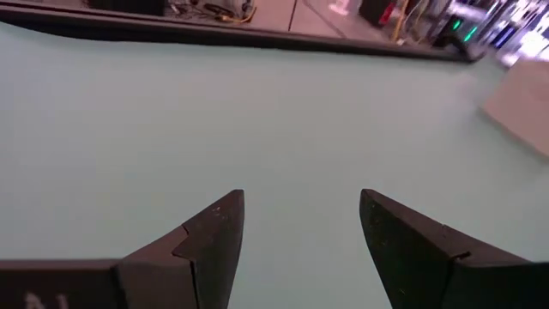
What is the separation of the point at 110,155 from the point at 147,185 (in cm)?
3.0

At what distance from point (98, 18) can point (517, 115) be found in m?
0.534

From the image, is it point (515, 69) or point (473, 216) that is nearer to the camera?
point (473, 216)

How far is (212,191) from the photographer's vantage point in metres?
0.171

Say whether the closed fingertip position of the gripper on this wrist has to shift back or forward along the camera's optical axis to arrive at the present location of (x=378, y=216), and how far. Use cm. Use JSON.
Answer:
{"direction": "back", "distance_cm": 2.0}

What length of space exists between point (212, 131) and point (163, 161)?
0.046m

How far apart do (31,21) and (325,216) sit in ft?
0.897

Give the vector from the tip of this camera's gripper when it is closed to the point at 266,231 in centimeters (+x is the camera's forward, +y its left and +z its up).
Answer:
(5.5, 1.6, -2.5)

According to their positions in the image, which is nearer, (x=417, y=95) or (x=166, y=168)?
(x=166, y=168)

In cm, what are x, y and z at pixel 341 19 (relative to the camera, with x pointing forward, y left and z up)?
(346.8, -81.7, 172.8)

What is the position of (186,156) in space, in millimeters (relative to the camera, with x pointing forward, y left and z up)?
(182, 59, 0)

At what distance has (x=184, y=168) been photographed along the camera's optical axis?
6.91 inches

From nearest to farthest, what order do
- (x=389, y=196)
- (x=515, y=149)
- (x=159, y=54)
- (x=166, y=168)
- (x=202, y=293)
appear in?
(x=202, y=293) < (x=166, y=168) < (x=389, y=196) < (x=159, y=54) < (x=515, y=149)

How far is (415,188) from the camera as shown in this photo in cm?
24.4

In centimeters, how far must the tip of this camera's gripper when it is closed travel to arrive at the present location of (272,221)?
6.6

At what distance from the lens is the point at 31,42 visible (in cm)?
20.7

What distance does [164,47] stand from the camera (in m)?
0.263

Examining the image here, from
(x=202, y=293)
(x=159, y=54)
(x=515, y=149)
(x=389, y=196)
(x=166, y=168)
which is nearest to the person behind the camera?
(x=202, y=293)

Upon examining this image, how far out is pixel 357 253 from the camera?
175mm

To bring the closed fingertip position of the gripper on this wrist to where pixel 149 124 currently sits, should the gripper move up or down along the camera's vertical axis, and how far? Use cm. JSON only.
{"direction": "up", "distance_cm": 4.1}

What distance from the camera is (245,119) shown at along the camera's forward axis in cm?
23.0

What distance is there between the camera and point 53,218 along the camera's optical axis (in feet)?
0.426

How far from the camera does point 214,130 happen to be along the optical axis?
209mm

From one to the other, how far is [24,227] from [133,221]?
1.72 inches

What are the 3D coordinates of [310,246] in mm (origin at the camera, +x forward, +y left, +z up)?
(168, -21, -54)

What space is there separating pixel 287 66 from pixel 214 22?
0.307 ft

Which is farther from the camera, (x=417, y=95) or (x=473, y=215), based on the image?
(x=417, y=95)
